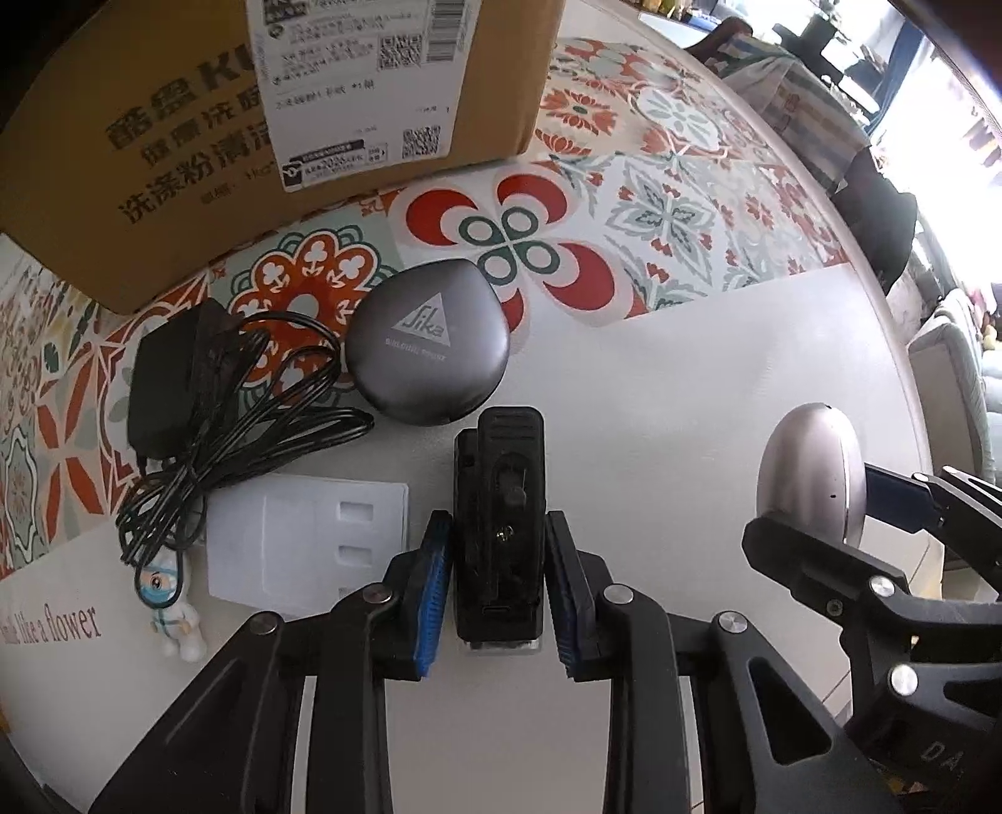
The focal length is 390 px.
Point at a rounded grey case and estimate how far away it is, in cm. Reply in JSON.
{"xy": [427, 351], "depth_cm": 11.1}
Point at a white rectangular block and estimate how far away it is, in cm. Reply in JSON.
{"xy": [307, 545], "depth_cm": 10.8}
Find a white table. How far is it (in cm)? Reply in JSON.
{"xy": [689, 376], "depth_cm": 15.0}
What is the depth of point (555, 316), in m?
0.15
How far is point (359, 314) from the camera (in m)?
0.11
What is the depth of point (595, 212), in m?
0.16
